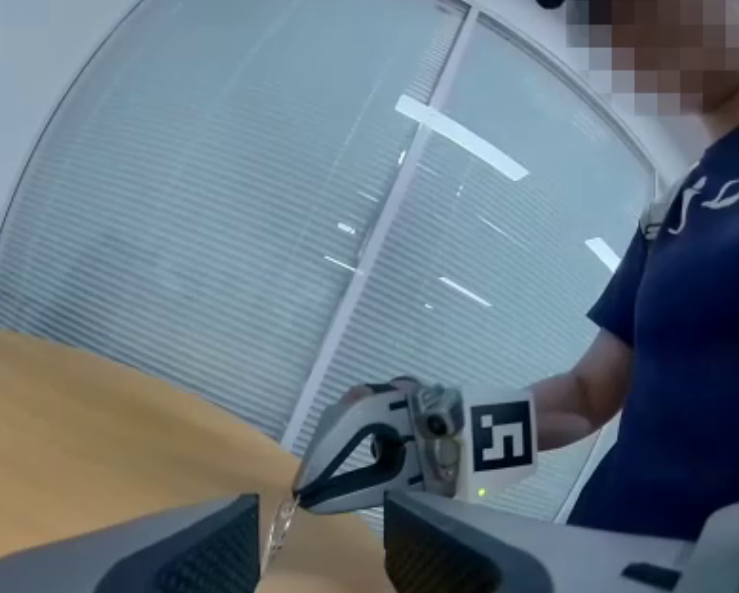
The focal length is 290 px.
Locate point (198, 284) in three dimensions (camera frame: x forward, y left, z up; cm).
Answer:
(63.5, 41.4, 4.4)

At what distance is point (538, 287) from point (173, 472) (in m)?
1.035

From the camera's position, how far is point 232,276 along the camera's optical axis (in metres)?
0.658

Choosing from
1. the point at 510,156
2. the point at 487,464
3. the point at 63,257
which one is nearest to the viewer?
the point at 487,464

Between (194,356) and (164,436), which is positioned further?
(194,356)

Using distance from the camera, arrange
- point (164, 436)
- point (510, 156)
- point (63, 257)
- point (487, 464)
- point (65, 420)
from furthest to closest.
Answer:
1. point (510, 156)
2. point (63, 257)
3. point (164, 436)
4. point (65, 420)
5. point (487, 464)

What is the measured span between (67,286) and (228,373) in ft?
1.753

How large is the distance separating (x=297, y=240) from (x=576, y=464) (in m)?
1.204

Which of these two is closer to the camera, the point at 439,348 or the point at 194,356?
the point at 194,356

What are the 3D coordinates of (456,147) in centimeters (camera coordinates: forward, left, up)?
(85.0, -26.6, 45.1)

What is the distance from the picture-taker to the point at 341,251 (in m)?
0.732

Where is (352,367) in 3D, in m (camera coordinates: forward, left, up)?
(0.705, 0.041, -0.178)

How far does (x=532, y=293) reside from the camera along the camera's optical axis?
874mm

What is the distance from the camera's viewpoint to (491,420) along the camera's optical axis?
8.03 inches

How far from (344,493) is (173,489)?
0.250 metres

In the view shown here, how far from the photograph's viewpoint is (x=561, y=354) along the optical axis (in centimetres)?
88.8

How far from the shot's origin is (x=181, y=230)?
636 millimetres

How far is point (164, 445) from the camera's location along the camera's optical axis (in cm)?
32.0

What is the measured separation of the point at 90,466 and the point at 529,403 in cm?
46.7

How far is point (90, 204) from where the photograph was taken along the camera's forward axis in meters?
0.574

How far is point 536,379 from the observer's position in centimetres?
84.7

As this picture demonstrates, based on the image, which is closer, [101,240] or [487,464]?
[487,464]

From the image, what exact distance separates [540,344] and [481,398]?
0.804m
